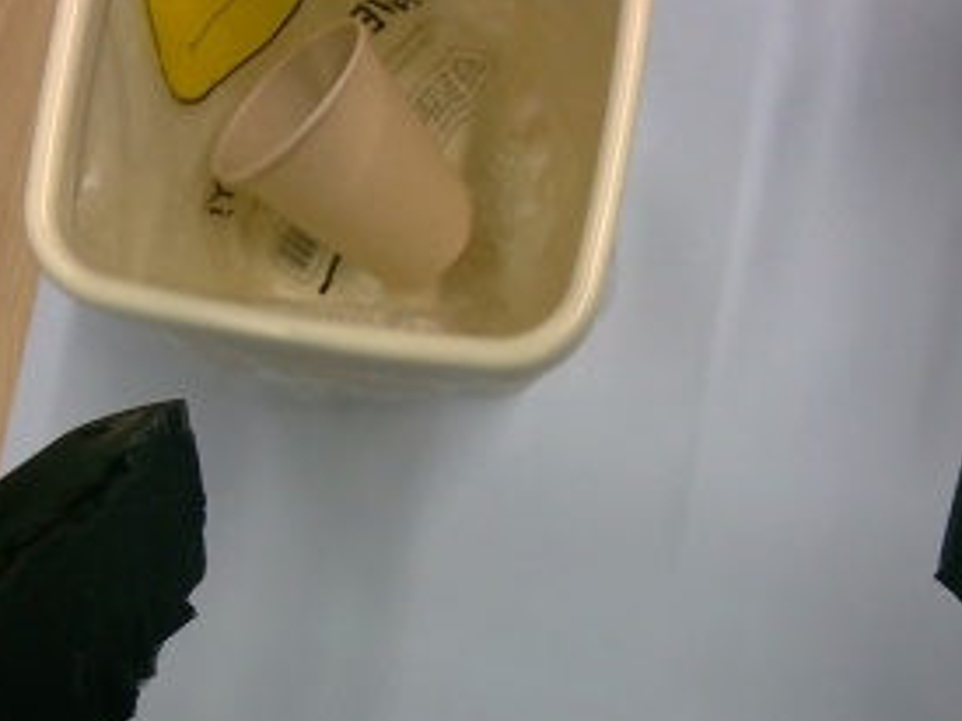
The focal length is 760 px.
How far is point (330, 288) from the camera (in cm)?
34.4
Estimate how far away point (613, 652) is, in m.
0.332
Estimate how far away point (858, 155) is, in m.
0.347
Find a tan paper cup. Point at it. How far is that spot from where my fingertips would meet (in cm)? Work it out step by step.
Where the fingertips would meet: at (565, 456), depth ≈ 11.4 cm
Tan paper cup: at (327, 148), depth ≈ 25.1 cm
Ahead = object depth - fingertip depth = 25.1 - 11.4 = 13.7 cm
Right of the fingertips ≈ -6.7 cm
Down from the fingertips ≈ -9.3 cm
Total distance = sqrt(ahead^2 + right^2 + down^2) = sqrt(13.7^2 + (-6.7)^2 + (-9.3)^2) = 17.9 cm
